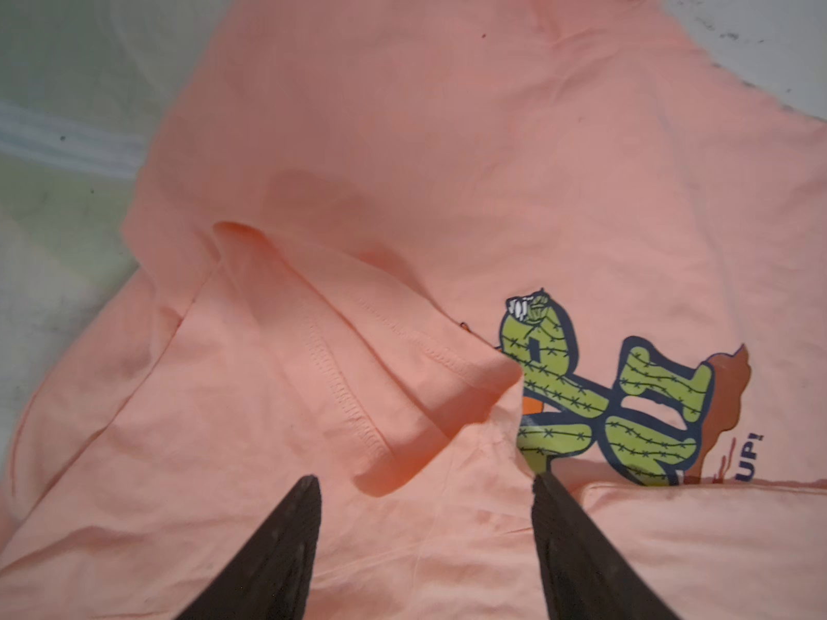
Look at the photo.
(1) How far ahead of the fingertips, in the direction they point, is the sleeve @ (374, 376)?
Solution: The sleeve @ (374, 376): 3.2 in.
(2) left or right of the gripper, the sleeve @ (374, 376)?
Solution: I'm going with left.
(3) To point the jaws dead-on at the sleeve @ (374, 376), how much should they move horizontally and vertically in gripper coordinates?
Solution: Move the gripper 1.0 in to the left and 1.0 in down.
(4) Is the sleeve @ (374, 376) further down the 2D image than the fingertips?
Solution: No.
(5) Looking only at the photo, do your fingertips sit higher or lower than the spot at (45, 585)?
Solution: In the photo, the fingertips appear higher than the spot at (45, 585).
